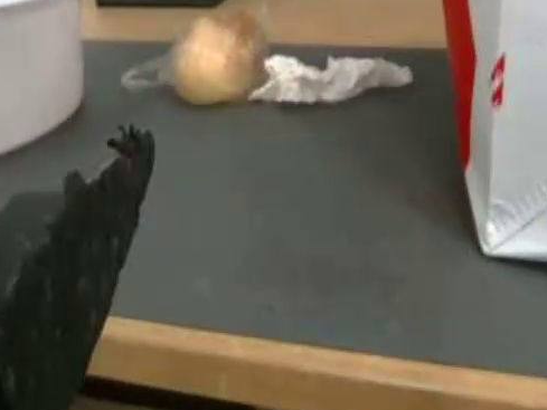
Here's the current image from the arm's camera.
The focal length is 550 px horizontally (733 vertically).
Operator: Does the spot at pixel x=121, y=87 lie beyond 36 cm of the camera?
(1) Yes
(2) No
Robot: (1)
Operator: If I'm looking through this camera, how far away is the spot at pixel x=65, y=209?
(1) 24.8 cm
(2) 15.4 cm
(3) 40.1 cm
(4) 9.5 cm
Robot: (4)
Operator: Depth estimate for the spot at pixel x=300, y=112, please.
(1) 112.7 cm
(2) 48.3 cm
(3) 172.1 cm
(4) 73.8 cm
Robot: (2)
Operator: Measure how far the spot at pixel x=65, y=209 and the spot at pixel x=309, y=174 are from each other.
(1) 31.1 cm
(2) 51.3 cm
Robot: (1)
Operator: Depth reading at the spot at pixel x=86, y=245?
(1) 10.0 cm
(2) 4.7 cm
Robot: (1)
